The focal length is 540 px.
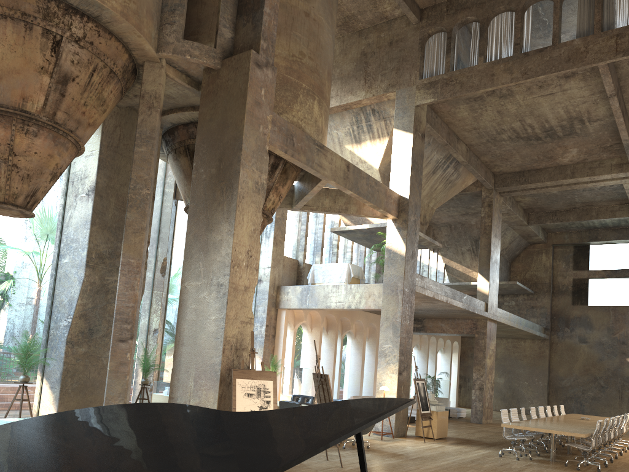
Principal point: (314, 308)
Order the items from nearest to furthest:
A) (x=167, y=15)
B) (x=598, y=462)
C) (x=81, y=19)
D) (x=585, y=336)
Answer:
(x=81, y=19) → (x=167, y=15) → (x=598, y=462) → (x=585, y=336)

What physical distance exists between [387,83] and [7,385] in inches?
1281

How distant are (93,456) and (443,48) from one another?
15651 millimetres

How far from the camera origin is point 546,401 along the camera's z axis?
26950 mm

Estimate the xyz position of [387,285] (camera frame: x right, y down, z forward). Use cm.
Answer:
(193, -62, 1429)

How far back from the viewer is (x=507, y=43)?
44.4 ft

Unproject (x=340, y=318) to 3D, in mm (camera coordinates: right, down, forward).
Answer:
(938, 346, 19396)

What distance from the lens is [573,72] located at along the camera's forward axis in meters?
13.4

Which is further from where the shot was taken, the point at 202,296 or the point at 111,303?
the point at 111,303

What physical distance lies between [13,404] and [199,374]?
33748 millimetres

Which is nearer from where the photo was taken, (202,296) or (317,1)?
(202,296)

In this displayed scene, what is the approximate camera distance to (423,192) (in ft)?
62.6

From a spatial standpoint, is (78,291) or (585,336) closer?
(78,291)

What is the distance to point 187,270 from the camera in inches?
339

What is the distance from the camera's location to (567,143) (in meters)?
17.3

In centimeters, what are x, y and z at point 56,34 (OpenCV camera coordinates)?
(-359, -381, 750)

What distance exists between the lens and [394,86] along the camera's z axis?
1497cm

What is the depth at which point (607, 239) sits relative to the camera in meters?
26.3

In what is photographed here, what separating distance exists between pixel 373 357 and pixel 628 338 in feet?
43.1

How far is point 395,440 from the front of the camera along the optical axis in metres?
13.2

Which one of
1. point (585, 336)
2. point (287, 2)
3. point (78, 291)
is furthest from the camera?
point (585, 336)

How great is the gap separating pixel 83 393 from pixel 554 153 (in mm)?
16268

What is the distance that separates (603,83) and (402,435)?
982cm
